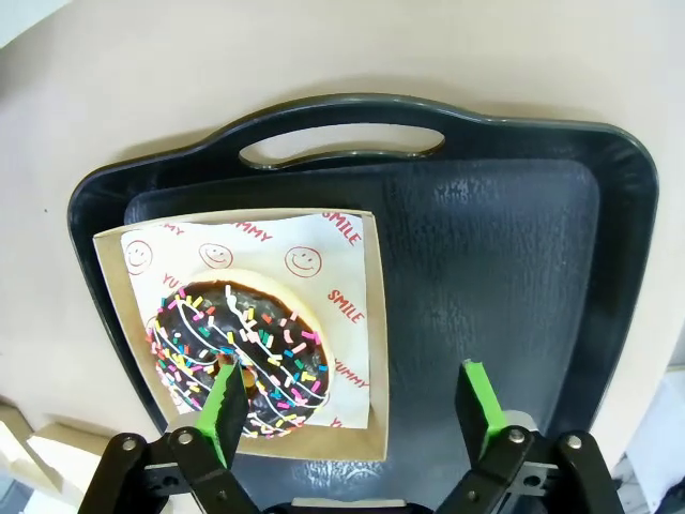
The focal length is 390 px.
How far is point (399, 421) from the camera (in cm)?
23.5
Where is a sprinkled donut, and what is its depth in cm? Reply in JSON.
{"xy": [233, 313], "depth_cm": 16.1}
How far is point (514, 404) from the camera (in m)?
0.223
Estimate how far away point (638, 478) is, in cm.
125.3
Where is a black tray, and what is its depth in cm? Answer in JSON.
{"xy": [515, 227], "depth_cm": 17.2}
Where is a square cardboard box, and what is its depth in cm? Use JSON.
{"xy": [313, 443], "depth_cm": 20.5}
